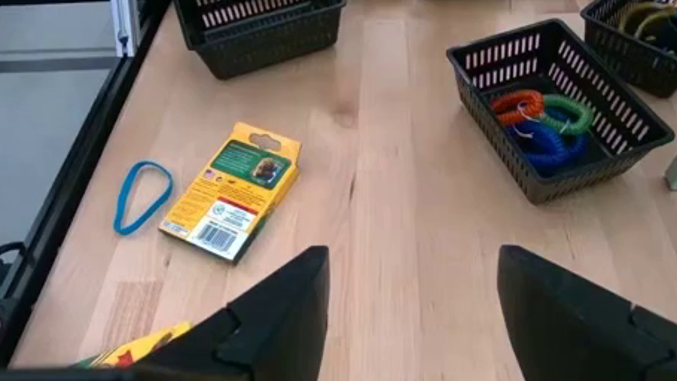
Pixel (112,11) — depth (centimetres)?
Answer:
58.5cm
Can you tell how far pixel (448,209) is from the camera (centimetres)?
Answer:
37.6cm
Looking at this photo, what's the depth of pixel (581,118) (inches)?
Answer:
15.3in
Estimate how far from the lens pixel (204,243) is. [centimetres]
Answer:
37.2cm
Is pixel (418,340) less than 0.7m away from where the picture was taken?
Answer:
Yes
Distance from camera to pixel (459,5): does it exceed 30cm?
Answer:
Yes
